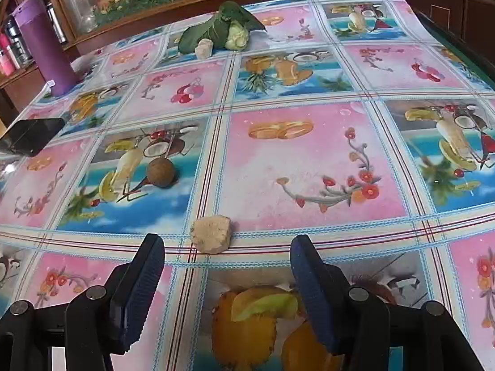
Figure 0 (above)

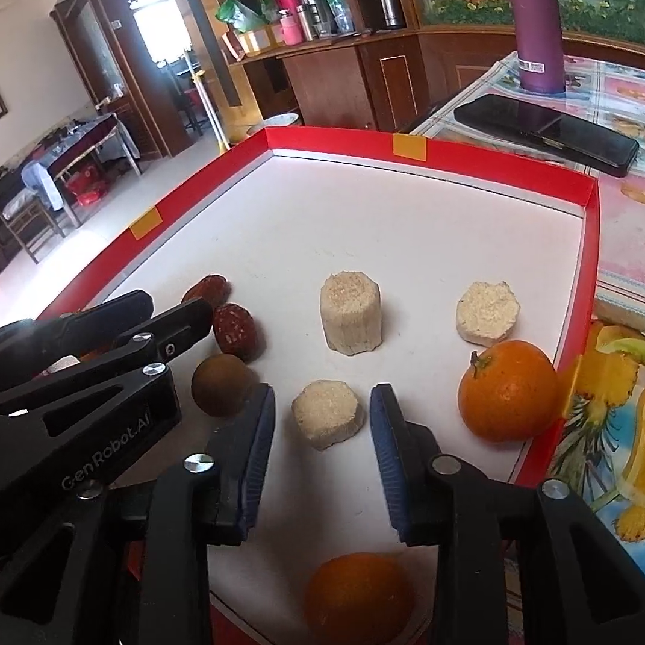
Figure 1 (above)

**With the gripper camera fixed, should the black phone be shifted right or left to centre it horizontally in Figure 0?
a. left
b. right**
b. right

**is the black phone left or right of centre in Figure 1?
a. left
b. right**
b. right

